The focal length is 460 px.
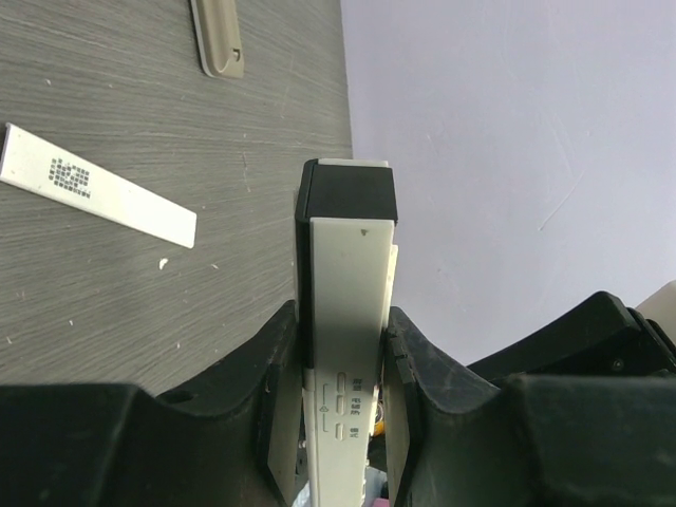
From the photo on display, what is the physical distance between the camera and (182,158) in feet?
1.156

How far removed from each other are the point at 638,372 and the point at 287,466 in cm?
15.6

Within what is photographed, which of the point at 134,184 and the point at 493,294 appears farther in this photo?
the point at 493,294

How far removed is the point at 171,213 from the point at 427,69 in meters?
0.566

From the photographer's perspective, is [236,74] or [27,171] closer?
[27,171]

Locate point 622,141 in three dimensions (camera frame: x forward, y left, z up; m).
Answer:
(0.696, -0.445, 0.176)

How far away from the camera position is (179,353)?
0.340m

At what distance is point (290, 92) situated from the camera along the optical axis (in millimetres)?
552

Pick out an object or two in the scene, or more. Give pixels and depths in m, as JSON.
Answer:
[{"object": "remote", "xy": [349, 265], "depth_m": 0.107}]

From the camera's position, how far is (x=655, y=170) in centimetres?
69.2

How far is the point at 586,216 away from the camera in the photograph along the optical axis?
28.71 inches

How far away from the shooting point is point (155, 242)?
1.057 feet

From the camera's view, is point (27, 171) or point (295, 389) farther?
point (27, 171)

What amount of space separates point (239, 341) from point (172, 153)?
6.98 inches

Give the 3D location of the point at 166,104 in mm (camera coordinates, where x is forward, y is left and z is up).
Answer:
(337, 126, 110)

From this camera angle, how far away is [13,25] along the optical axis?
0.754 ft

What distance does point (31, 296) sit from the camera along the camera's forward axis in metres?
0.234

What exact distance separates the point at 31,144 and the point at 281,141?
12.25 inches
